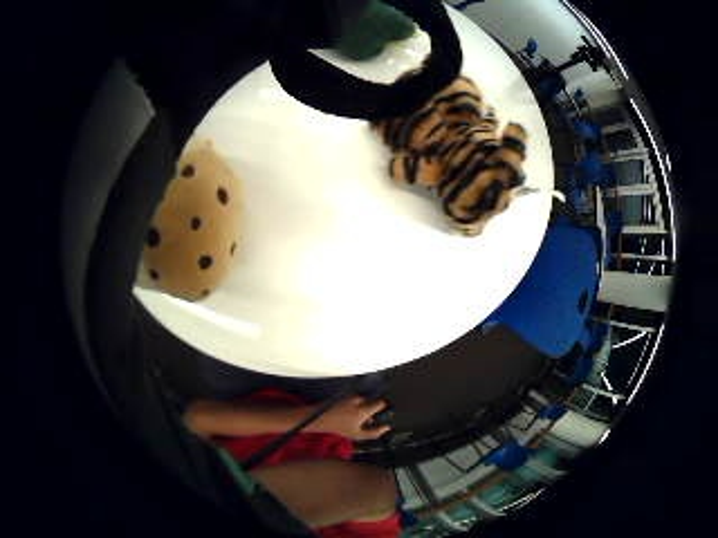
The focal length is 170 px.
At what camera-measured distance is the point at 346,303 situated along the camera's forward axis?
6.04 inches

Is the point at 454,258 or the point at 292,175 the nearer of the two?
the point at 292,175

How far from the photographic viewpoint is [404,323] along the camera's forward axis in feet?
0.559

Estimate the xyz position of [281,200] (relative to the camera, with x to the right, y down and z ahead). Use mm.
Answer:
(-69, -49, 129)

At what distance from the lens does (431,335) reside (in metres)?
0.181

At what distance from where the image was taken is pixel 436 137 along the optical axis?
0.106m

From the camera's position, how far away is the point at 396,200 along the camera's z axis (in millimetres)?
153

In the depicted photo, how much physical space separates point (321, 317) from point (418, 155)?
164 millimetres

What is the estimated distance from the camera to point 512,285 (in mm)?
221

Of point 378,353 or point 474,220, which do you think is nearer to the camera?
point 474,220

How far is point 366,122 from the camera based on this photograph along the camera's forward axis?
5.27 inches

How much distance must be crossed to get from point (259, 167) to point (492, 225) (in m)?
0.274

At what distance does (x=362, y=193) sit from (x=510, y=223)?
0.751 feet

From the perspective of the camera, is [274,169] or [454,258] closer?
[274,169]

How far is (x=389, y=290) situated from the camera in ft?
0.533

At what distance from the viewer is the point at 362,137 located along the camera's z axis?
137 millimetres

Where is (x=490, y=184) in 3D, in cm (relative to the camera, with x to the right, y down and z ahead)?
(8.1, -4.8, 8.7)

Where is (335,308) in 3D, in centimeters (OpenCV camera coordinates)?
(-2.7, 4.5, 15.1)

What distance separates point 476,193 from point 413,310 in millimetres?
126

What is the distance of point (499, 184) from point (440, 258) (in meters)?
0.101
